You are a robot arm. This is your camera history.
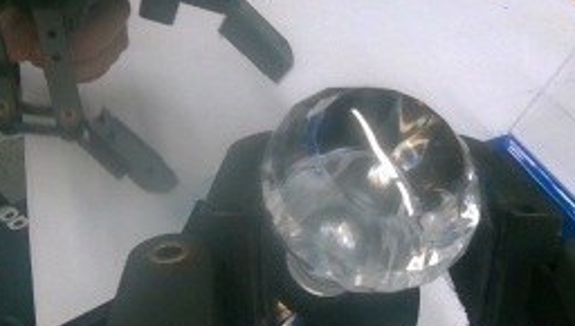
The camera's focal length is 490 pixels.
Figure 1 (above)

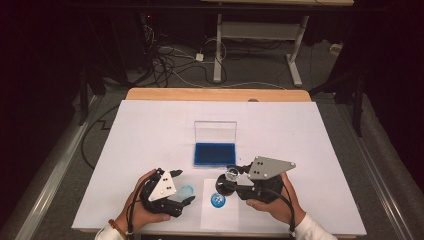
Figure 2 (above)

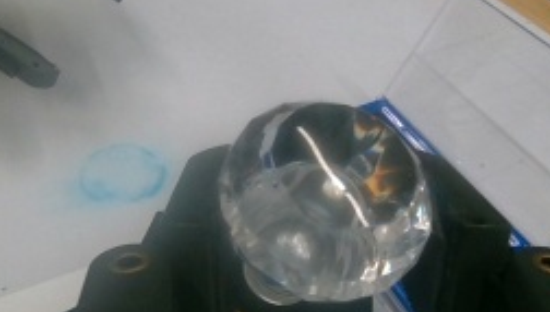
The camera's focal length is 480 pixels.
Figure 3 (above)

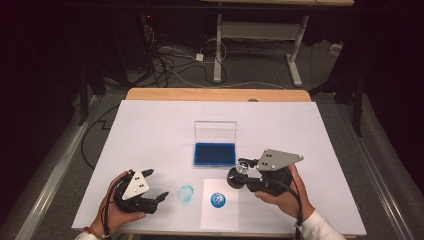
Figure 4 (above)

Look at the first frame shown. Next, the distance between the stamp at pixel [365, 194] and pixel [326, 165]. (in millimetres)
~7 millimeters
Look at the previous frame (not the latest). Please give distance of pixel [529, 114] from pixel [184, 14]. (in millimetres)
~269 millimeters
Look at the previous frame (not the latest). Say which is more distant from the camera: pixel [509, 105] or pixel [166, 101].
Pixel [166, 101]
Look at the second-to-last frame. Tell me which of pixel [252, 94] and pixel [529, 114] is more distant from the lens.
Pixel [252, 94]
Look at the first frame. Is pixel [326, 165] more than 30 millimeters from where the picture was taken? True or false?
True
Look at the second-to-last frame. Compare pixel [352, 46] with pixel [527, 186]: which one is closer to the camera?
Pixel [527, 186]
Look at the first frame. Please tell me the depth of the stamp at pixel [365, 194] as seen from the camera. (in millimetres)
~67 millimeters
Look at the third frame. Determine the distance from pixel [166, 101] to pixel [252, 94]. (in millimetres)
~59 millimeters
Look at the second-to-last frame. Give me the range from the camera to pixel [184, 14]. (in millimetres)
~394 millimeters
